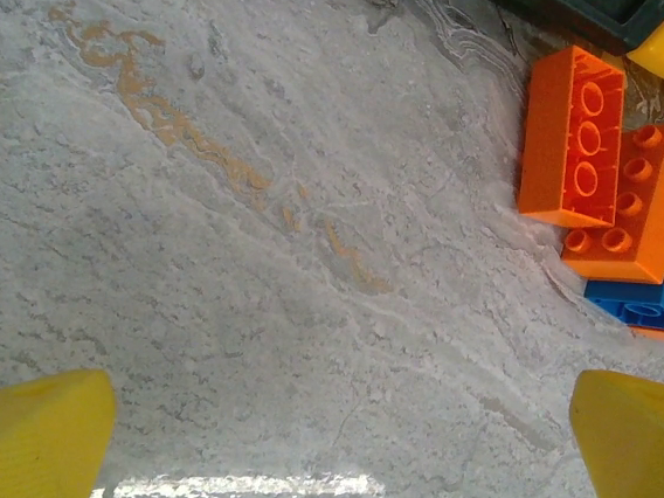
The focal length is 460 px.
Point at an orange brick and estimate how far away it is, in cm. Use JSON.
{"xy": [629, 251], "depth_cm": 16.8}
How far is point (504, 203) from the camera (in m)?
0.181
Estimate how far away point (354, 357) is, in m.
0.148
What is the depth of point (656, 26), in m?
0.166
